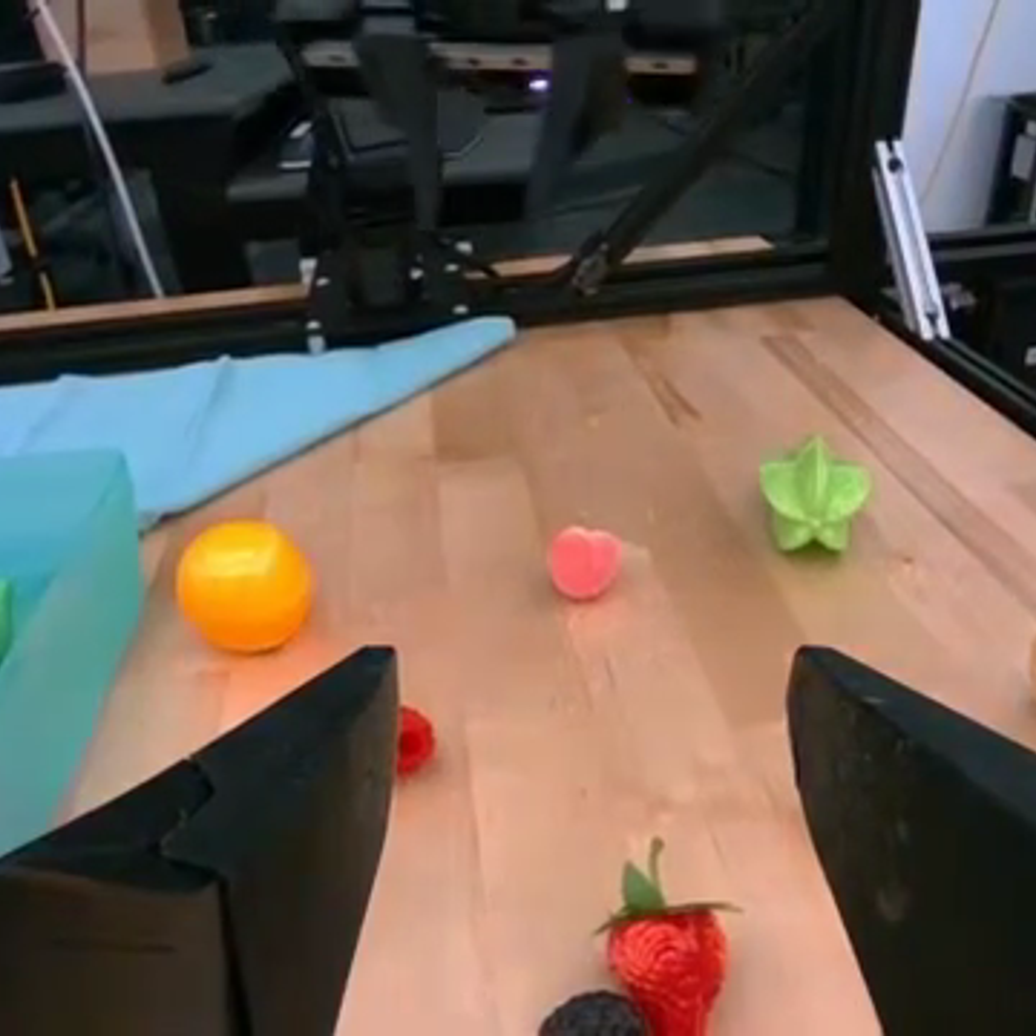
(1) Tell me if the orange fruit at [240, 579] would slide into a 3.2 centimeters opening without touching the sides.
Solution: no
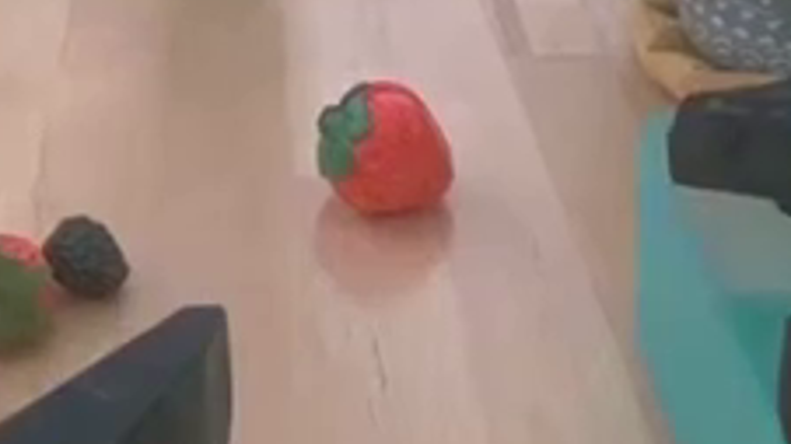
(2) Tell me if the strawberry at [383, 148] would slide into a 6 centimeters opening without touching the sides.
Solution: yes
